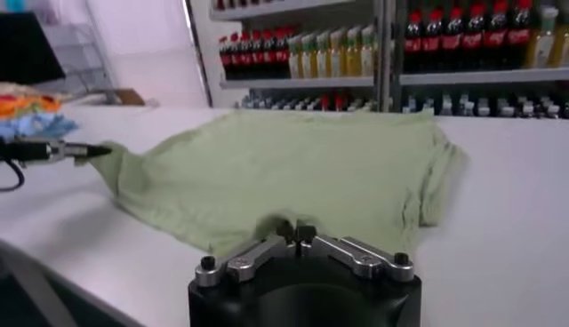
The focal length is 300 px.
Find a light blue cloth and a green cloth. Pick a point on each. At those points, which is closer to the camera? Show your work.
Light blue cloth: pixel (40, 123), depth ≈ 83.7 cm
Green cloth: pixel (348, 172), depth ≈ 45.5 cm
Depths: 45.5 < 83.7
Closer to the camera: green cloth
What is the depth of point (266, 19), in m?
1.726
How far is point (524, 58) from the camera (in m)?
1.093
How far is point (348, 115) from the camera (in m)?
0.672
